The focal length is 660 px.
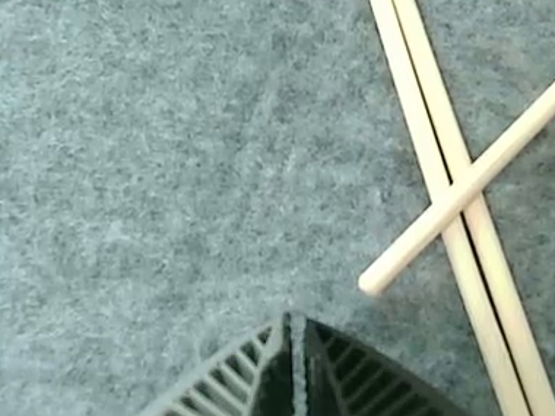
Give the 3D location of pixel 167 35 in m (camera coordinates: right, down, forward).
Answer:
(-0.028, -0.044, 0.176)

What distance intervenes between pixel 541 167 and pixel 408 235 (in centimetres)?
3.9

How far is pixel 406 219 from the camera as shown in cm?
15.6

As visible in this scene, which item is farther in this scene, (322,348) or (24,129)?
(24,129)

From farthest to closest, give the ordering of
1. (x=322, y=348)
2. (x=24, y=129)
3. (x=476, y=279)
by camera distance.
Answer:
(x=24, y=129) → (x=476, y=279) → (x=322, y=348)

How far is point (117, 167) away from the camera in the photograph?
0.546 feet

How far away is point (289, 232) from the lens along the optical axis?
0.518 feet

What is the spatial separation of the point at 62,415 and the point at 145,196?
53mm

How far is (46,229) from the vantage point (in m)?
0.164

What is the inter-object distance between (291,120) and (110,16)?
0.182 ft

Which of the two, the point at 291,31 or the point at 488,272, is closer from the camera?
the point at 488,272

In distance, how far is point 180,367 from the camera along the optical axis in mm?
151

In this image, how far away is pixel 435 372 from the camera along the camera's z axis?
0.476 feet

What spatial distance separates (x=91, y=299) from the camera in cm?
15.8

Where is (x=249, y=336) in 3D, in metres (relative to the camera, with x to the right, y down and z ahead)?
(-0.005, 0.024, 0.123)

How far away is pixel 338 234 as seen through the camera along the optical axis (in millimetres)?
157

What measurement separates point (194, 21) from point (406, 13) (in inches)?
2.16

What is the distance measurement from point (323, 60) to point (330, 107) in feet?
0.043

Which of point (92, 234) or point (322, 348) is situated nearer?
point (322, 348)

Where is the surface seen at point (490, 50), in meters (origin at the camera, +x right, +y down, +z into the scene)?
(0.055, -0.041, 0.167)

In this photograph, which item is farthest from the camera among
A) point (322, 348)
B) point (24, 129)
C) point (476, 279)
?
point (24, 129)

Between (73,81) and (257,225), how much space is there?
0.200ft

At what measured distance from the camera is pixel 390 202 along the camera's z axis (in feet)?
0.517
